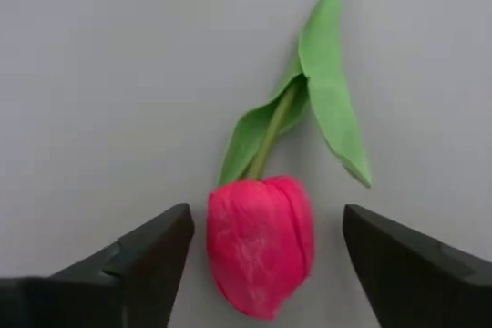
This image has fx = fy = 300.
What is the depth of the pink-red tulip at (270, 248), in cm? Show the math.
True span: about 3.3 cm
Opposite edges: (207, 248), (314, 248)
Span in the image = 314 - 207 = 107 px
Distance from the camera = focal length * true span / span in the image = 300 * 3.3 / 107 = 9.3 cm
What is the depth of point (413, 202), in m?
0.12
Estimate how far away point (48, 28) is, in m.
0.13
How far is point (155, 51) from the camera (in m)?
0.13
